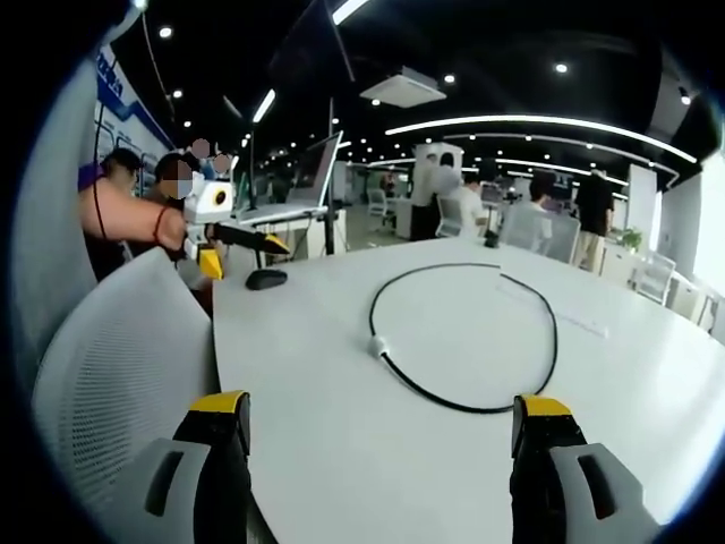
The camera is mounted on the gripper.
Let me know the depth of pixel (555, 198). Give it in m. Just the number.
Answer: 2.320
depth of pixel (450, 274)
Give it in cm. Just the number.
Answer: 61.3
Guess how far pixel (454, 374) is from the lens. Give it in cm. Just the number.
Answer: 27.1
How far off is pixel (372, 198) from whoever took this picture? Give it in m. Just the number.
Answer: 4.816
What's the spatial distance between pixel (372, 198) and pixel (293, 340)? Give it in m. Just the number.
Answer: 4.844
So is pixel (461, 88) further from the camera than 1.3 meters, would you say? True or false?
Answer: True.
